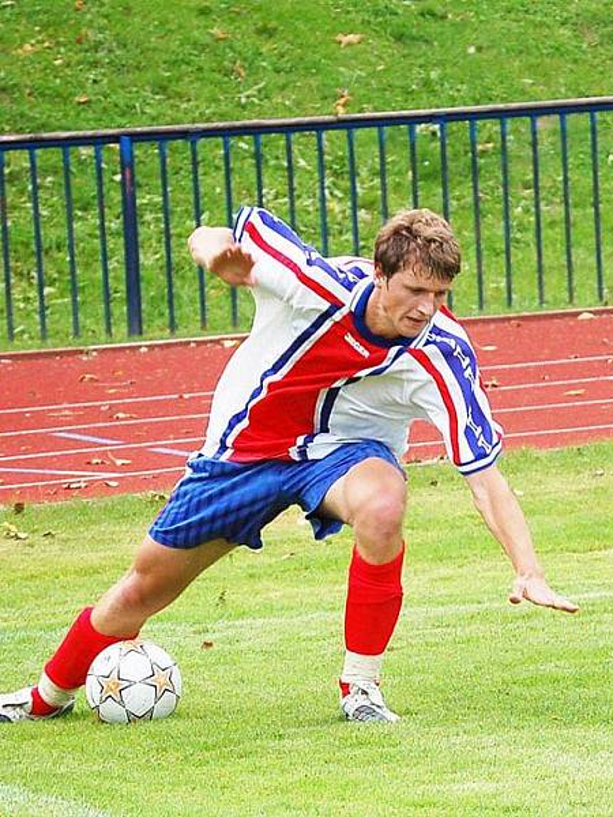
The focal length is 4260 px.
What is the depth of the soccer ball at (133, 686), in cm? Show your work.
Edge pixels: (85, 681), (182, 681)
Real size ≈ 29.5 cm
Size in pixels = 182 - 85 = 97 px
Depth = focal length · real size / size in pixels = 4260 · 29.5 / 97 = 1295.6 cm
